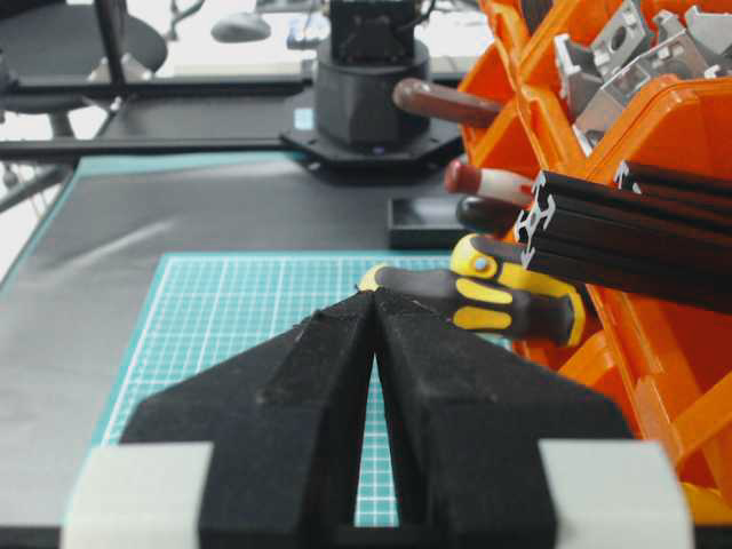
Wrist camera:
From this vantage point, how far off is the point at 598,25? In cm, please. Answer in JSON.
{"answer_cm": 29}
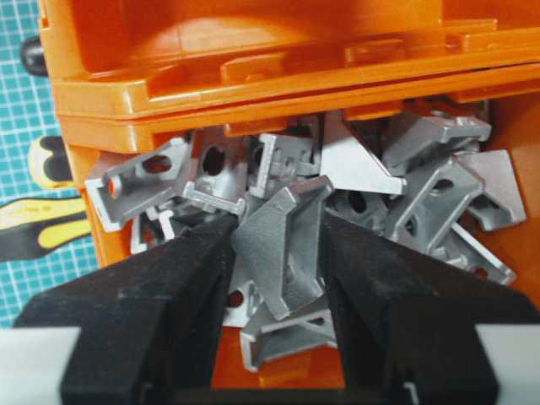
From this vantage point, how far off is the point at 443,245? In cm, please. Answer in JSON.
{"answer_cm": 21}
